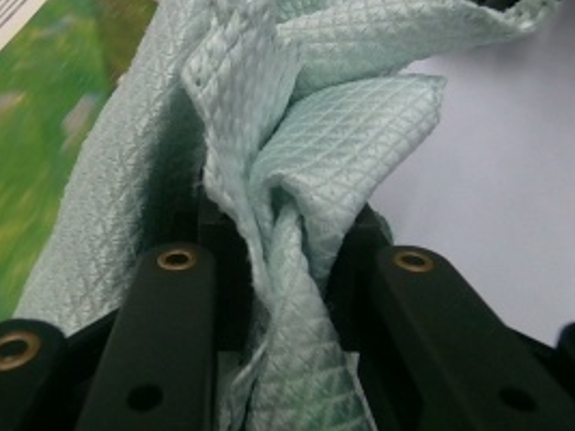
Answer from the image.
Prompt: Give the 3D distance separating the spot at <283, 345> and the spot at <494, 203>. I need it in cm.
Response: I get 10.0 cm.

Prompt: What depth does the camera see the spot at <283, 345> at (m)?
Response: 0.075 m from the camera.

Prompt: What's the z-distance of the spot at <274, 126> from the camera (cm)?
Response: Somewhere near 9.7 cm.

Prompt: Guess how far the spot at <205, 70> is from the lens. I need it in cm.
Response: I'd say 8.3 cm.

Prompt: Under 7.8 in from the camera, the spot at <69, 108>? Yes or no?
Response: Yes.

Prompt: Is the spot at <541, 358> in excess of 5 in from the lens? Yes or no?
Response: No.

